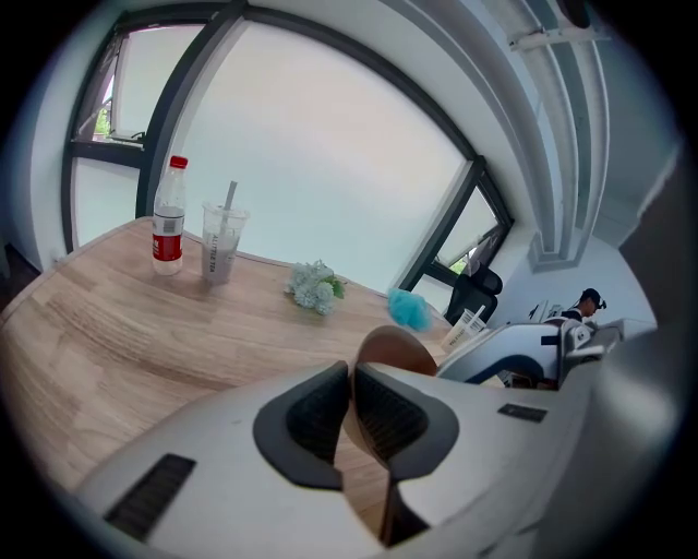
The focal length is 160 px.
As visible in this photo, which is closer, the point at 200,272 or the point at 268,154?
the point at 200,272

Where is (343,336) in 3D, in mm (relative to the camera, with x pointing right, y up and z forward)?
(-10, -137, 353)

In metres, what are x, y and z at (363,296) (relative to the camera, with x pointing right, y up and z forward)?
(0.058, -0.075, 0.580)

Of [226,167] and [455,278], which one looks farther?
[455,278]

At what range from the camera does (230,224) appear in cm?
24.5

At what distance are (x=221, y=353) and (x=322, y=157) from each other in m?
0.82

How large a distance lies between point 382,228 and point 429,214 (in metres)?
0.37

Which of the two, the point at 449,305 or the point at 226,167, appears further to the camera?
the point at 449,305

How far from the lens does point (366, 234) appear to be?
949 millimetres

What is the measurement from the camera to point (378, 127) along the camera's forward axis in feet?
2.14

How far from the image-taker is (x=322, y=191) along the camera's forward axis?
751 mm

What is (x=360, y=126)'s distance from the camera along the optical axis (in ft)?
2.07

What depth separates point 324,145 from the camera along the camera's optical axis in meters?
0.64

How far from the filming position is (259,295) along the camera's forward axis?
0.33 m

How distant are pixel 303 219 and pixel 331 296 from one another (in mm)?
575

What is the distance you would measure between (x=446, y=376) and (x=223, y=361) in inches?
10.23

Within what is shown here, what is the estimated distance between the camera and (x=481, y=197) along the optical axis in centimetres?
113.0
